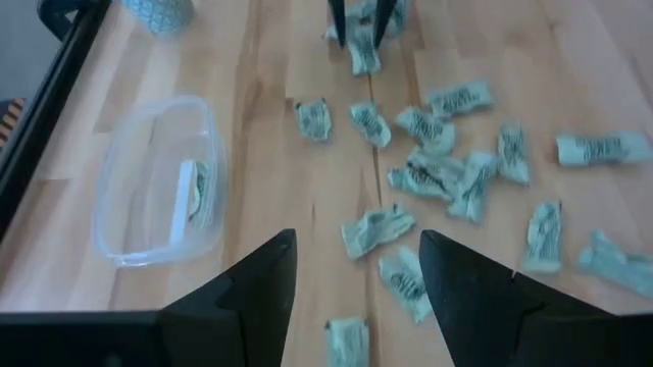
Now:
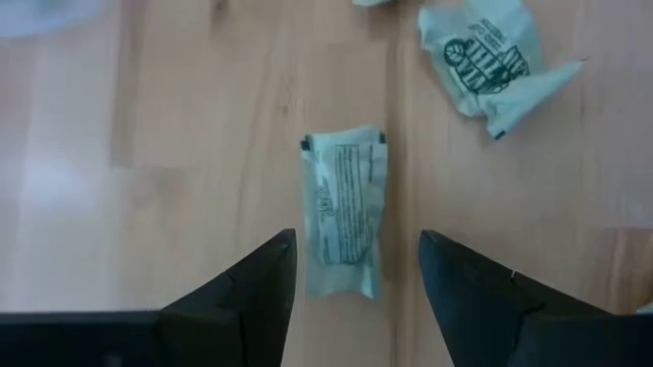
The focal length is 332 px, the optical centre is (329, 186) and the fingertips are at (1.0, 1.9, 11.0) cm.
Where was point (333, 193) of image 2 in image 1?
[343, 353]
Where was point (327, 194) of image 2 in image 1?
[339, 354]
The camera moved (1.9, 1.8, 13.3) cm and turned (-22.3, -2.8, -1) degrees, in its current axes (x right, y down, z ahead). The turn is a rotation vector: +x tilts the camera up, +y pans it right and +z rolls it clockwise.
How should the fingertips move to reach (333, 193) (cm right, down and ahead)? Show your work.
Match in image 1: (343, 353)
Lens distortion: small
Corrected for the turn = (343, 353) rotated by (22.3, 2.8, 1) degrees = (356, 212)
Disparity in x = 356 - 333 = 23 px
Pixels from centre = 356 - 329 = 27 px
Depth = (focal length * move right - pixels from centre * move ahead) / disparity = (332 * 1.9 - 27 * 13.3) / 23 = (630.8 - 359.1) / 23 = 271.7 / 23 = 11.8 cm
Right of the camera = (x - centre x) * depth / focal length = (333 - 329) * 11.8 / 332 = 0.1 cm
Down from the camera = (y - centre y) * depth / focal length = (193 - 186) * 11.8 / 332 = 0.2 cm
From the fingertips = (right, down, depth) - fingertips = (0.1, 0.2, 11.8) - (1.0, 1.9, 11.0) = (-0.9, -1.7, 0.8) cm
Between the fingers? maybe
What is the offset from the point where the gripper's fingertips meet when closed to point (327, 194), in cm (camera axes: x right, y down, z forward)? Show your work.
Match in image 1: (339, 354)
Lens distortion: small, but the point shifts too little to triangulate reliably
Depth: about 11.5 cm
Right of the camera = (x - centre x) * depth / focal length = (327 - 329) * 11.5 / 332 = -0.1 cm
Down from the camera = (y - centre y) * depth / focal length = (194 - 186) * 11.5 / 332 = 0.3 cm
From the fingertips = (right, down, depth) - fingertips = (-0.1, 0.3, 11.5) - (1.0, 1.9, 11.0) = (-1.1, -1.6, 0.5) cm
Between the fingers? maybe
